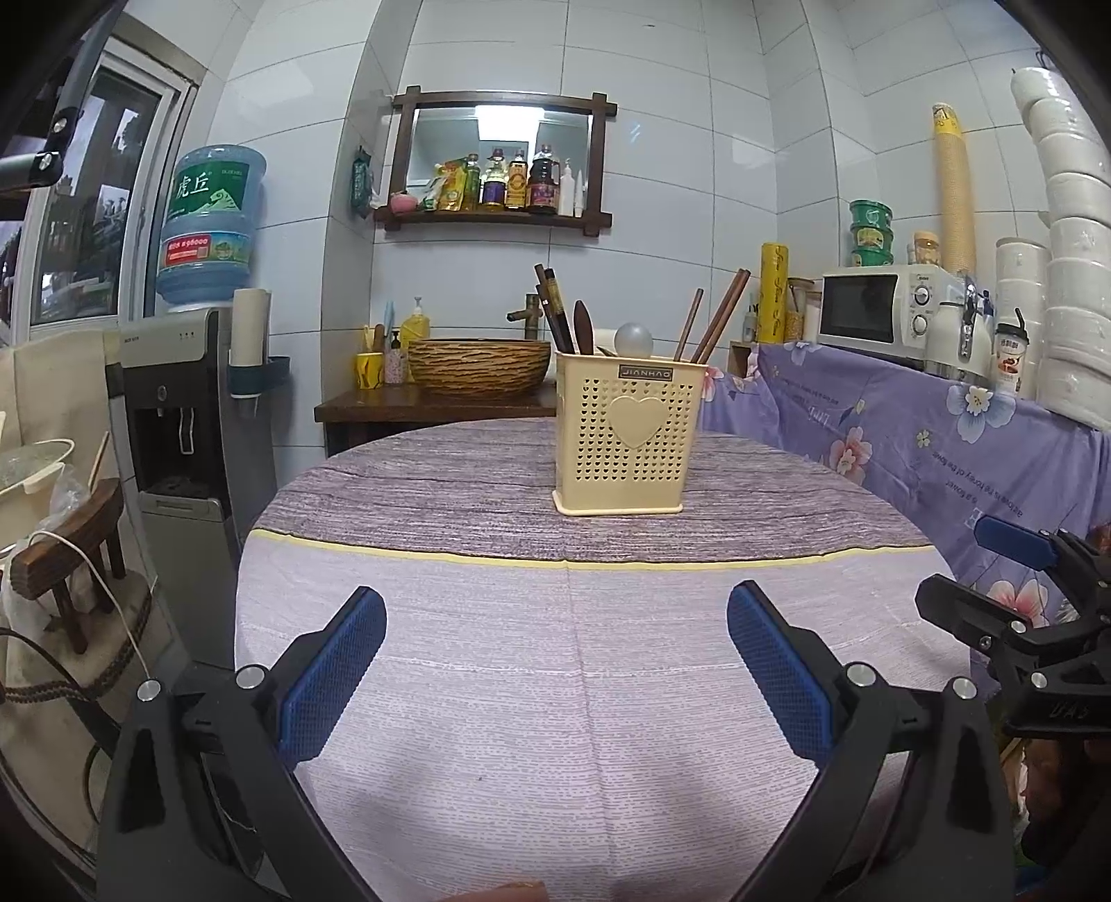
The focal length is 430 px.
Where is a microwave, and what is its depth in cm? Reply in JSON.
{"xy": [882, 309], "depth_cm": 80.9}
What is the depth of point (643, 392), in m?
0.386
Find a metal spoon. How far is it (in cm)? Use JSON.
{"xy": [634, 341], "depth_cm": 37.9}
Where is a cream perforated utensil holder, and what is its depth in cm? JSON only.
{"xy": [629, 434], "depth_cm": 39.8}
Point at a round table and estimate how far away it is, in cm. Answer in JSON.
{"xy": [556, 694], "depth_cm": 20.0}
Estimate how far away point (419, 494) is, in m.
0.442
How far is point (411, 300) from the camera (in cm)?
128.1
